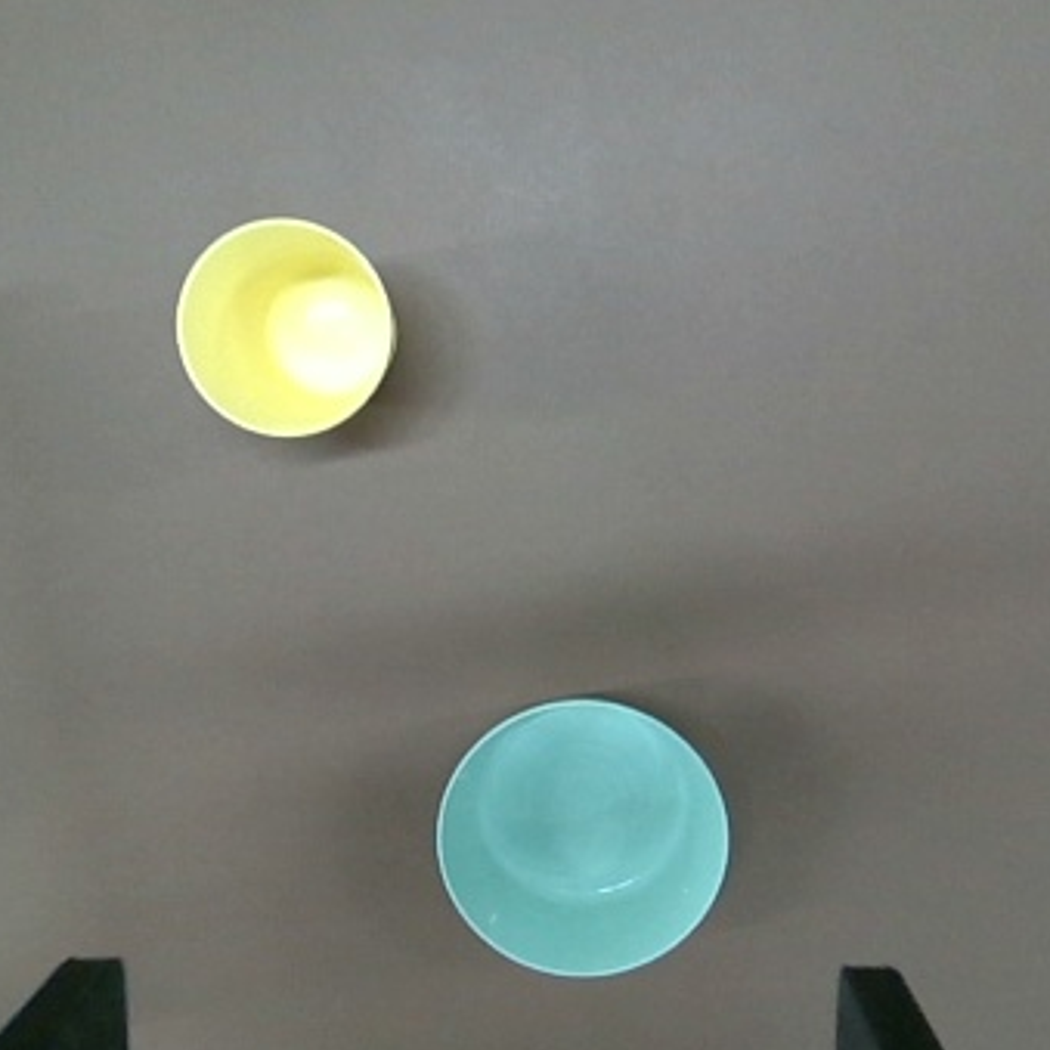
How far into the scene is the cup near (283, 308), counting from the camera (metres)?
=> 0.485
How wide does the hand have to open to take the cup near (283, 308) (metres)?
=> 0.085
